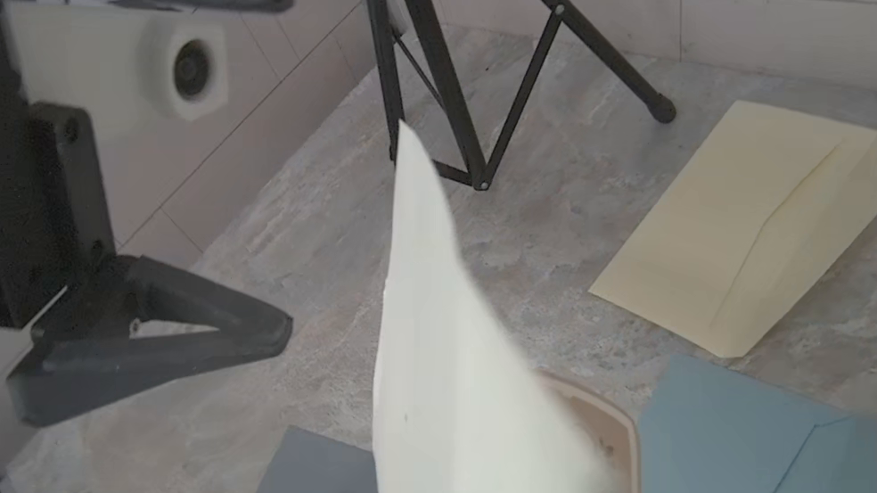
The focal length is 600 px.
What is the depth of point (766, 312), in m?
0.426
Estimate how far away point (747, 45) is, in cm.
53.3
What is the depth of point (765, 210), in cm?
46.7
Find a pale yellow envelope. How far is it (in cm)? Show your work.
Position in the image: (772, 200)
Opposite edges: (686, 164), (823, 271)
Size in the image = √((823 − 686)² + (271 − 164)²) = 174 px
Physical size ≈ 13.6 cm
Depth = focal length × physical size ÷ size in the image = 600 × 13.6 ÷ 174 = 46.9 cm
